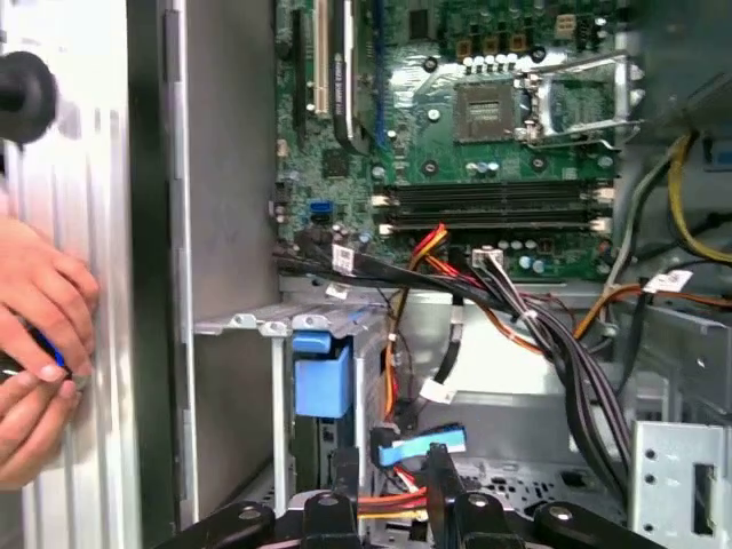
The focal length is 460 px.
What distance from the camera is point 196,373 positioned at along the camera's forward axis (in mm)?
255

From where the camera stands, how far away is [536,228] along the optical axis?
0.301m

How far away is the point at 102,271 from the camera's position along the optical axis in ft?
1.371

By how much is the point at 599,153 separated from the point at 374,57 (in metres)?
0.167

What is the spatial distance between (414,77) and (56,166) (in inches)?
13.45

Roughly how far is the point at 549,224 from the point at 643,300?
7.5cm

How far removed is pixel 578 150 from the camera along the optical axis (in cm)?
30.7

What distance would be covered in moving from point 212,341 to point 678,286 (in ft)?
0.832

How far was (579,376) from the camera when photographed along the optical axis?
23.7cm

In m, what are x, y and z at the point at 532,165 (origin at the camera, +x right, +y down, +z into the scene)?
(0.117, -0.079, 0.314)

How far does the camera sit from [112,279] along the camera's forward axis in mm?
416

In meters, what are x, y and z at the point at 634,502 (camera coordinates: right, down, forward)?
(0.109, 0.090, 0.180)

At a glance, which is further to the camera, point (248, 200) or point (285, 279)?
point (285, 279)

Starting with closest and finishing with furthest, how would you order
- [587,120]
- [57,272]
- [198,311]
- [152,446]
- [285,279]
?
[152,446]
[198,311]
[587,120]
[285,279]
[57,272]

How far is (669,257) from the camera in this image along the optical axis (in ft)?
0.996

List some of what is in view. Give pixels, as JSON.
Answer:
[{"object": "flat blue cable plug", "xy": [415, 443]}]

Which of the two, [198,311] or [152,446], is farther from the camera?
[198,311]

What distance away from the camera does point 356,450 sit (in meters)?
0.147
